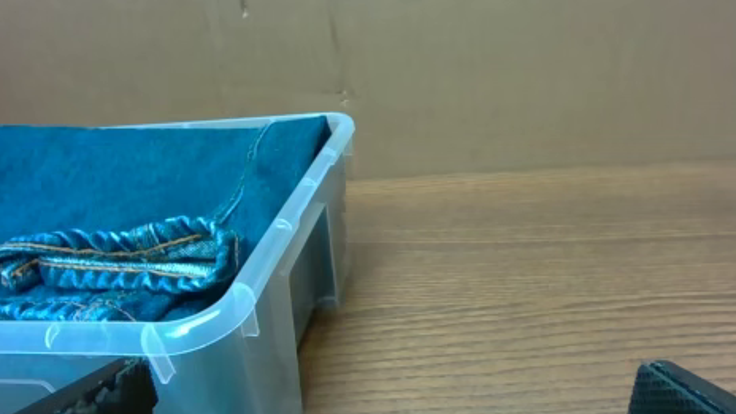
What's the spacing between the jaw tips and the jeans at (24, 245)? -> approximately 261 millimeters
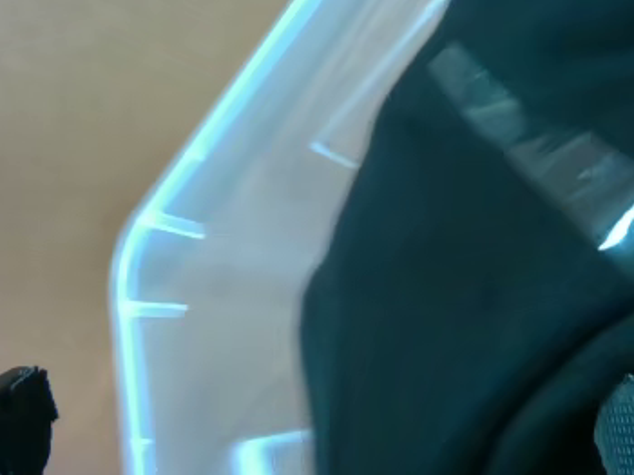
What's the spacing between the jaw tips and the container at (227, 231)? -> approximately 166 millimeters
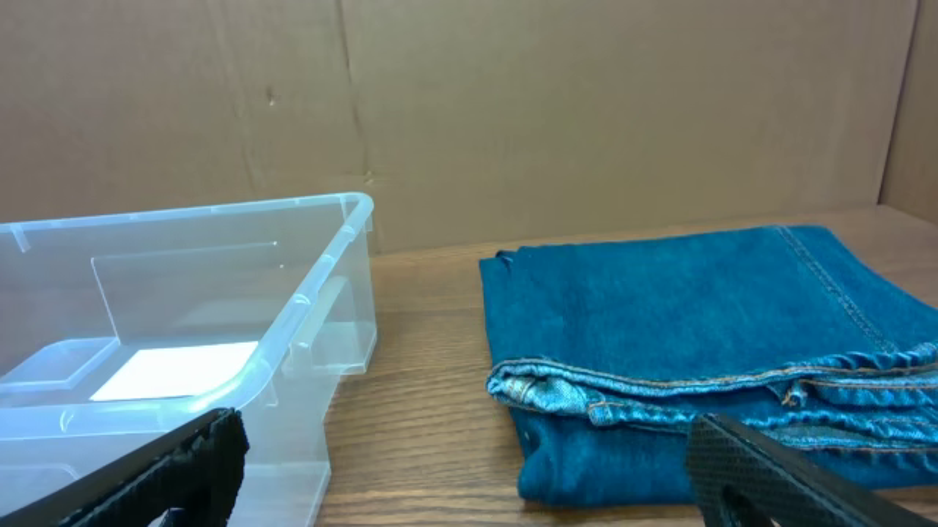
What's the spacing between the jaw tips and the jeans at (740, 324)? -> approximately 308 millimeters
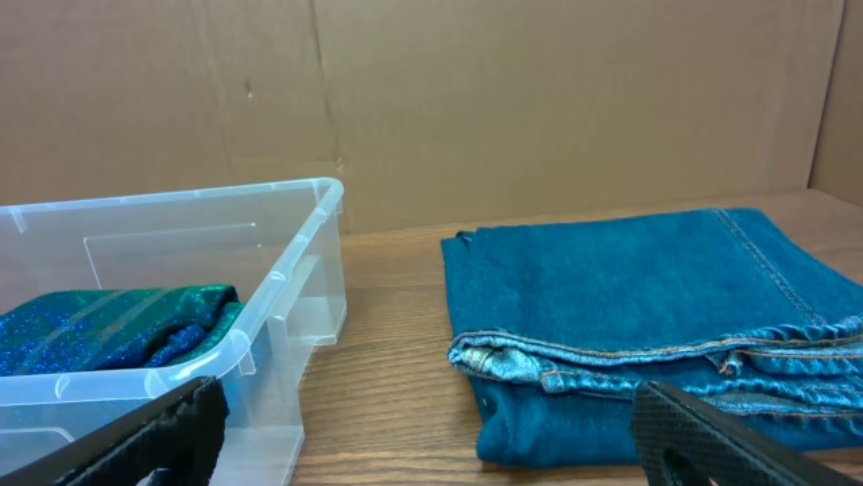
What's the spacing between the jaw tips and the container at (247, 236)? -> approximately 403 millimeters
